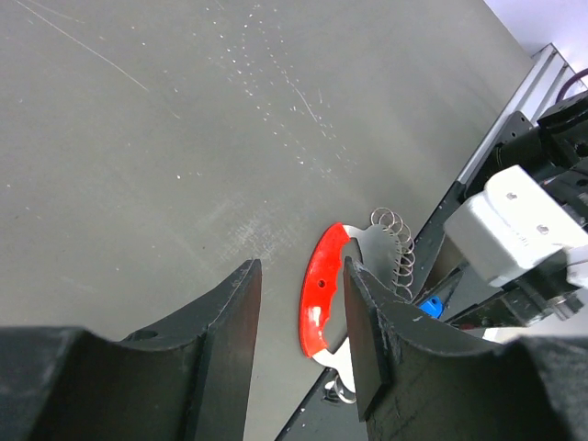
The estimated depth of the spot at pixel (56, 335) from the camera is 1.4 inches.
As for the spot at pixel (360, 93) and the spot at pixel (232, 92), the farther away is the spot at pixel (360, 93).
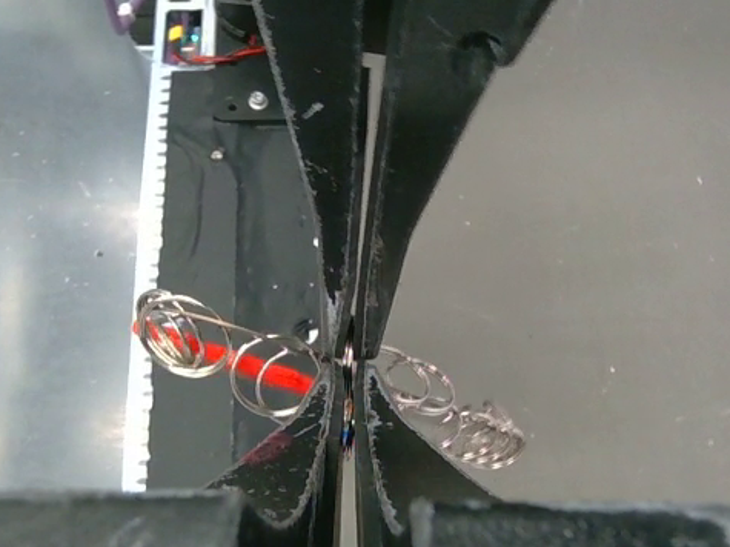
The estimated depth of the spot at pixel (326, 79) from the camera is 4.0 inches.
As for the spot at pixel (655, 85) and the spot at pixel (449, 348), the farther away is the spot at pixel (655, 85).
